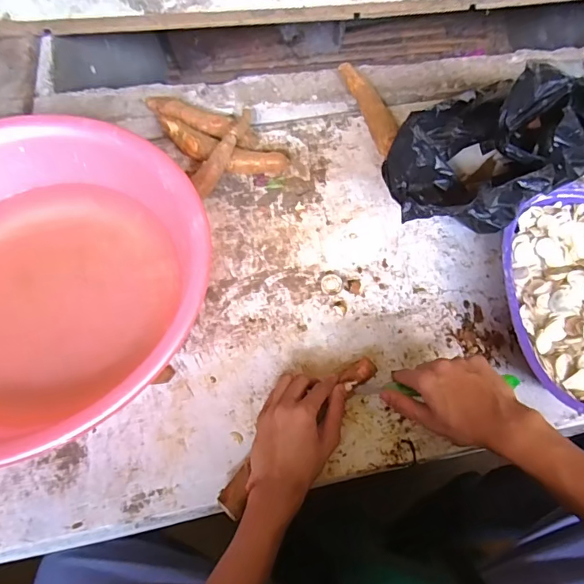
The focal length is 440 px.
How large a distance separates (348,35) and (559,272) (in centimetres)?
135.6

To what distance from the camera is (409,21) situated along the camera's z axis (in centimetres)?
165.1

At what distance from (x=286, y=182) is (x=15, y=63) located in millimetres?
472

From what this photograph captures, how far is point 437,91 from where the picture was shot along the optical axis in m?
0.745

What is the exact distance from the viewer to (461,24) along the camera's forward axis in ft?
5.534

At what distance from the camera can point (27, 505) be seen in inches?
20.45

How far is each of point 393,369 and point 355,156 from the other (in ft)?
1.150

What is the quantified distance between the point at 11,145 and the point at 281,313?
39.8 centimetres

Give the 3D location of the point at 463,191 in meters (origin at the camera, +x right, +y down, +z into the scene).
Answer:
(0.211, -0.121, 0.531)

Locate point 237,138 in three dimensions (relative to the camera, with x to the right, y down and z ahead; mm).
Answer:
(-75, -222, 682)

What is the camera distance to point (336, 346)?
0.566 meters

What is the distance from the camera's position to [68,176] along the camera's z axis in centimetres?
64.5

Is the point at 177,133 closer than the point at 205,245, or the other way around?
the point at 205,245

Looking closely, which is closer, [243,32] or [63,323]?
[63,323]

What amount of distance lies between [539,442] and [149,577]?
0.464 metres

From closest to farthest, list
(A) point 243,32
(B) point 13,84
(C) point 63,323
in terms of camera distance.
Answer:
1. (C) point 63,323
2. (B) point 13,84
3. (A) point 243,32

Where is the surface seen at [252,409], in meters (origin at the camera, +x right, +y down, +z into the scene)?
(-0.047, 0.144, 0.540)

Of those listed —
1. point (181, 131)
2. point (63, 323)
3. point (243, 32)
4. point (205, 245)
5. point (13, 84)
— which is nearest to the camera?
point (205, 245)

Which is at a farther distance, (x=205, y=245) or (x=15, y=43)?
(x=15, y=43)

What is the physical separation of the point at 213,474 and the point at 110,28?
0.743m

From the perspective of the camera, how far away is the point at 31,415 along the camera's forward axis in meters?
0.531

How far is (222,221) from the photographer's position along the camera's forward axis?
669mm

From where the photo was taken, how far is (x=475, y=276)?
0.600 meters
